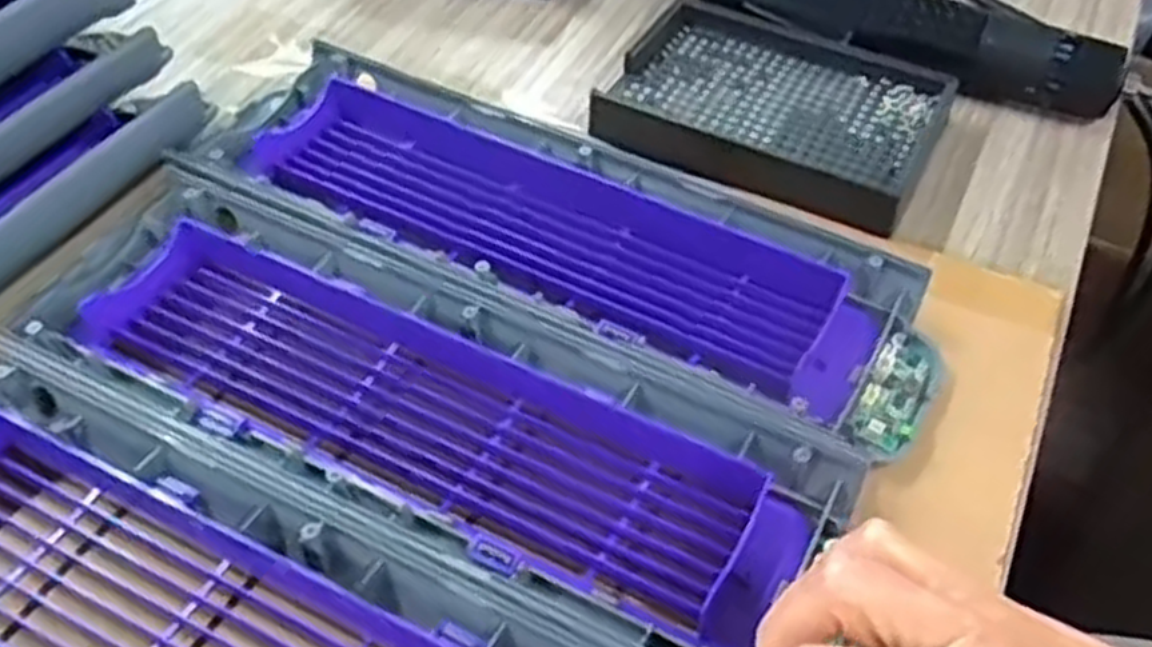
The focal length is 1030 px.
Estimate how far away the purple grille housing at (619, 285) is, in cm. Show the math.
Edge pixels: (271, 109), (938, 388)
Real span ≈ 26.6 cm
Apparent span = √((938 - 271)² + (388 - 109)²) = 723 px
Distance from the camera = focal length · real span / apparent span = 1030 · 26.6 / 723 = 37.9 cm
